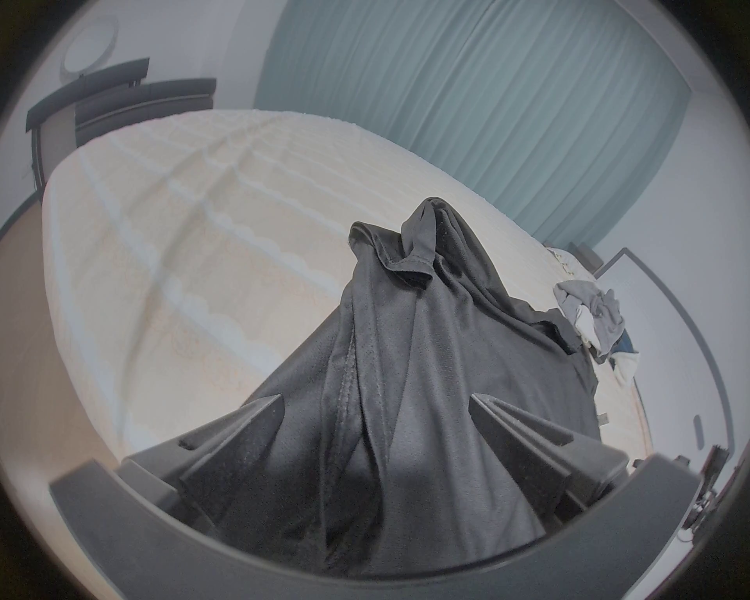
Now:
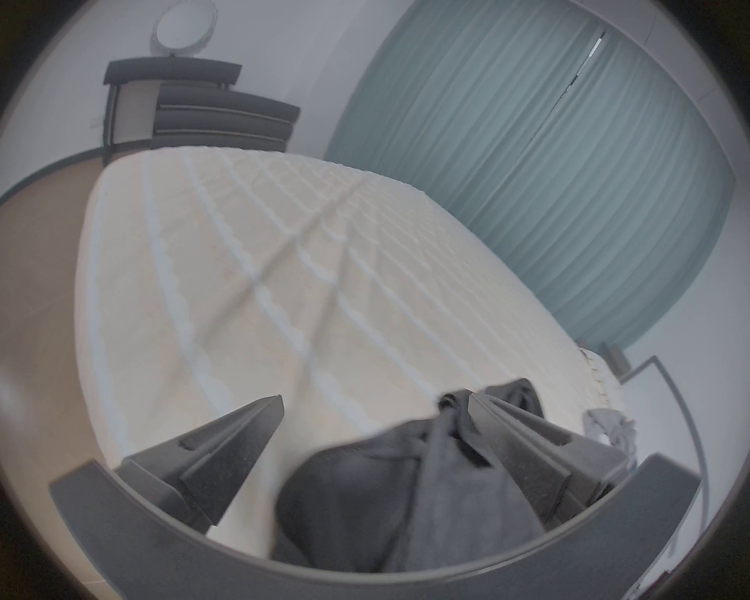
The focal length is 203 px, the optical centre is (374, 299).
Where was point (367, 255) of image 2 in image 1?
[272, 155]
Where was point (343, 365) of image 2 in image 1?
[235, 208]
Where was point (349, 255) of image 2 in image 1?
[253, 156]
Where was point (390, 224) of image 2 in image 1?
[304, 139]
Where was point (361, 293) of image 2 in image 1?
[261, 173]
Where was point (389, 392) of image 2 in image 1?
[280, 223]
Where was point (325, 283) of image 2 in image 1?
[226, 170]
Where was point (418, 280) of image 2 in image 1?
[328, 168]
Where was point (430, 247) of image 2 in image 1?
[349, 153]
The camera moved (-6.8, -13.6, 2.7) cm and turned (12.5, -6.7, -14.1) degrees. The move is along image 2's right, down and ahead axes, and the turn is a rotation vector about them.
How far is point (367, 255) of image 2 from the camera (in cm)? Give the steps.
Same point in image 1: (272, 155)
Lens distortion: too large to triangulate
Depth ≈ 30.7 cm
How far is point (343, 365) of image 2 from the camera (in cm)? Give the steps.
Same point in image 1: (235, 208)
Lens distortion: too large to triangulate
Depth ≈ 17.2 cm
